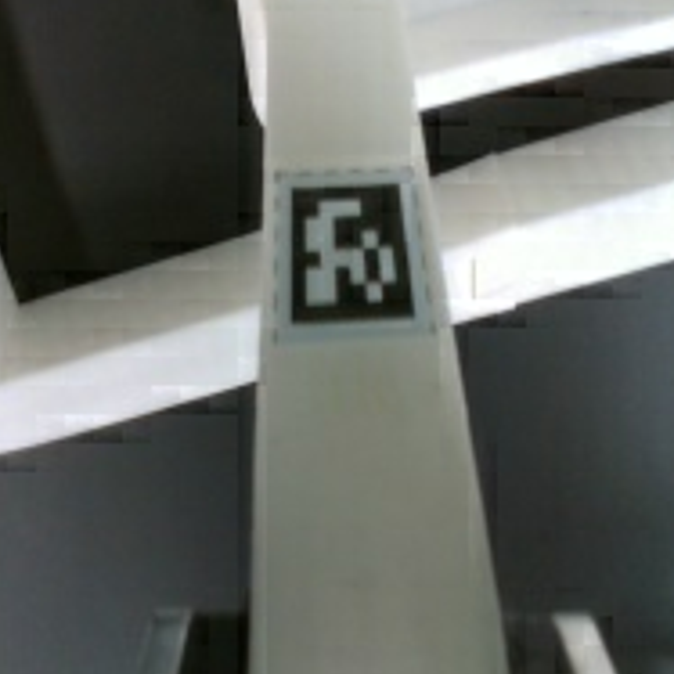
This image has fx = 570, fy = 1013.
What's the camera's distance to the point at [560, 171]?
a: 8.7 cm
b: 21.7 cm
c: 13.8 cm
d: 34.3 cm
b
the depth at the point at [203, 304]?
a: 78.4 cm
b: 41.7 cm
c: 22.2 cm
c
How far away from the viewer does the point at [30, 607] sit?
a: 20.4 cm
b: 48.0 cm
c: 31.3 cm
c
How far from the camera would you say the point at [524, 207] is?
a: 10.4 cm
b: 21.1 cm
b
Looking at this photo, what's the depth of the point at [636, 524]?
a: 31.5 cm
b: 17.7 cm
a
